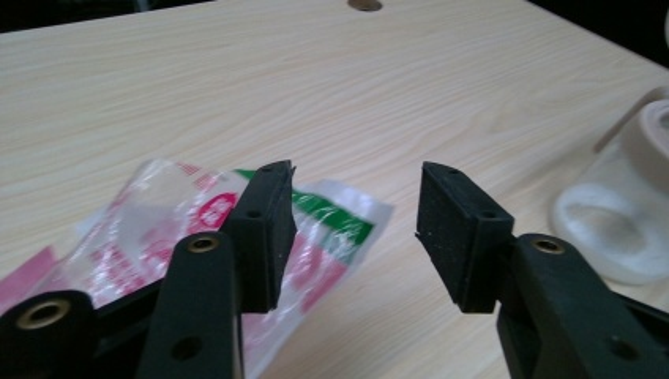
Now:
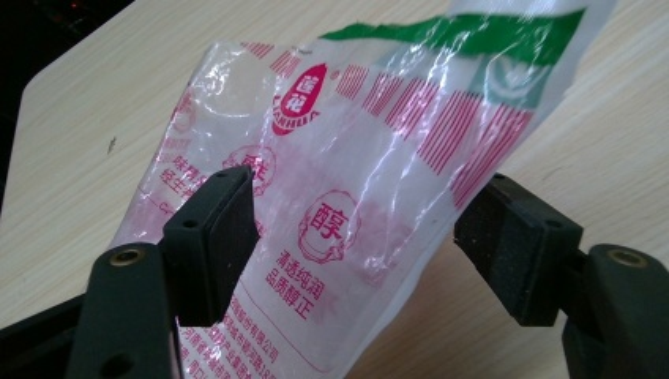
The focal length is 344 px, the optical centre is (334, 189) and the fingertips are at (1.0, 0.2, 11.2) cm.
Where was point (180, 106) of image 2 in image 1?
[119, 201]
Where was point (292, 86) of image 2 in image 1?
[208, 201]
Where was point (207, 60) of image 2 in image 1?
[147, 169]
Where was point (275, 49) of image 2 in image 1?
[200, 171]
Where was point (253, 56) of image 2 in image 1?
[183, 172]
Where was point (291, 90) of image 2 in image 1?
[206, 205]
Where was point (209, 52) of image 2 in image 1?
[150, 163]
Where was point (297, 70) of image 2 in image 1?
[213, 190]
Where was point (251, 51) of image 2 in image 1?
[183, 169]
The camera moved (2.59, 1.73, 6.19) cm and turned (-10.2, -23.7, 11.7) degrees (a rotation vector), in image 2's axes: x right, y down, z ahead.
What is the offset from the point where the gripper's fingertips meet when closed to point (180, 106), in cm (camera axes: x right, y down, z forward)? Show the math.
Match in image 1: (119, 201)
Lens distortion: small
Corrected for the turn = (119, 201) rotated by (10.2, 23.7, -11.7) degrees = (283, 166)
Parallax in x = 283 - 180 = 103 px
Pixels from centre = 283 - 334 = -51 px
Depth = (focal length · move right - pixels from centre · move ahead) / parallax = (344 · 2.59 - (-51) · 6.19) / 103 = (890.96 - (-315.69)) / 103 = 1206.65 / 103 = 11.7 cm
Right of the camera = (x - centre x) · depth / focal length = (180 - 334) · 11.7 / 344 = -5.2 cm
Down from the camera = (y - centre y) · depth / focal length = (106 - 189) · 11.7 / 344 = -2.8 cm
Offset = (right, down, depth) - fingertips = (-5.2, -2.8, 11.7) - (1.0, 0.2, 11.2) = (-6.2, -3.0, 0.5) cm
Would closing now pinch that exact spot? no
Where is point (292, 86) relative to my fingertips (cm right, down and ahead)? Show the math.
Match in image 1: (208, 201)
Lens distortion: small
Corrected for the turn = (208, 201) rotated by (10.2, 23.7, -11.7) degrees = (353, 150)
Parallax in y = 150 - 86 = 64 px
Pixels from centre = 150 - 189 = -39 px
Depth = (focal length · move down - pixels from centre · move ahead) / parallax = (344 · 1.73 - (-39) · 6.19) / 64 = (595.12 - (-241.41)) / 64 = 836.53 / 64 = 13.1 cm
Right of the camera = (x - centre x) · depth / focal length = (292 - 334) · 13.1 / 344 = -1.6 cm
Down from the camera = (y - centre y) · depth / focal length = (86 - 189) · 13.1 / 344 = -3.9 cm
Offset = (right, down, depth) - fingertips = (-1.6, -3.9, 13.1) - (1.0, 0.2, 11.2) = (-2.6, -4.1, 1.9) cm
Would closing now pinch that exact spot? no
